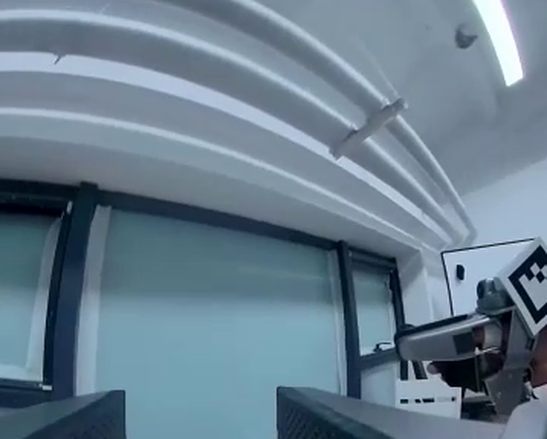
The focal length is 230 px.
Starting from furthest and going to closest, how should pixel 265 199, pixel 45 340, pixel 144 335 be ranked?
pixel 265 199, pixel 144 335, pixel 45 340

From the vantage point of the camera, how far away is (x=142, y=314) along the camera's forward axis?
2.577 feet

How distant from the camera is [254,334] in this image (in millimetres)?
1064

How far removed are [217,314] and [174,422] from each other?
1.747 ft

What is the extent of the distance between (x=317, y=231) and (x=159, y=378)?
1.26 metres

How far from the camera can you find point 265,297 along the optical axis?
47.22 inches

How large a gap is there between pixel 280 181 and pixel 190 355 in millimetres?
910

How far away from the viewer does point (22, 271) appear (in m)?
0.54

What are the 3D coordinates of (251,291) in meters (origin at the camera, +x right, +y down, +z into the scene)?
(-0.107, 0.372, 1.163)

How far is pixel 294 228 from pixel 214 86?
0.94 m

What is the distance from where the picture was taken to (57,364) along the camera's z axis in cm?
44.4

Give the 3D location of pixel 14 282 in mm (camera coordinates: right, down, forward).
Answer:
(-961, 180, 501)

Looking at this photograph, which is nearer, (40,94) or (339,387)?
(40,94)

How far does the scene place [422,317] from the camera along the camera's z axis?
182.8 cm

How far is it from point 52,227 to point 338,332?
5.604 ft

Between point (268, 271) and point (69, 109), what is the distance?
3.973ft

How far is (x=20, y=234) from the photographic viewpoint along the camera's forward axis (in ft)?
1.91

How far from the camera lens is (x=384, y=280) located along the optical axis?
81.17 inches

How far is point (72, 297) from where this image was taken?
0.58m

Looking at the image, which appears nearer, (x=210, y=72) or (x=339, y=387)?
(x=210, y=72)

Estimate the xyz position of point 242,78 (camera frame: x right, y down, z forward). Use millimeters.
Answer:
(-87, -497, 786)

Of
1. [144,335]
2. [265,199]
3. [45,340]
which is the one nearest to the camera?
[45,340]

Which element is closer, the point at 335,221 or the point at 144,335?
the point at 144,335
